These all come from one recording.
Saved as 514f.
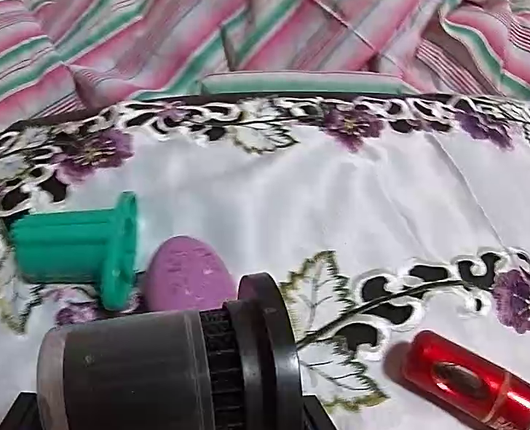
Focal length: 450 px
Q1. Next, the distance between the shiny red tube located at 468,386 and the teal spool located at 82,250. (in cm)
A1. 18.8

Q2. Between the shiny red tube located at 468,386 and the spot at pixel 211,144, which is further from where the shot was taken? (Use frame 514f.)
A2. spot at pixel 211,144

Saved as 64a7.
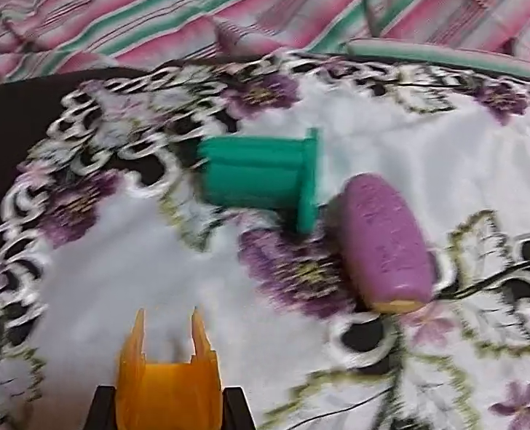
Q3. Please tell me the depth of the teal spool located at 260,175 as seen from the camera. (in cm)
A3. 21.8

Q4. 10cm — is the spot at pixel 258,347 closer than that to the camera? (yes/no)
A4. no

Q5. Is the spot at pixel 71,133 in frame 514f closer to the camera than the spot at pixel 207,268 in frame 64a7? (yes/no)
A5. no

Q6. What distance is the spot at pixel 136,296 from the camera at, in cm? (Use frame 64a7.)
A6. 20.0

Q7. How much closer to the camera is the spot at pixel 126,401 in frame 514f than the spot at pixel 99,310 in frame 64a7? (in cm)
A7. 10.2

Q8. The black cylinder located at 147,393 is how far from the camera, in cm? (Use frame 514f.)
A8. 9.4

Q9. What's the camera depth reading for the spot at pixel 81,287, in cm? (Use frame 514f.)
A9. 21.3

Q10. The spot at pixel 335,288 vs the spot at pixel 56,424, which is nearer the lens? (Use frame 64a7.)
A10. spot at pixel 56,424

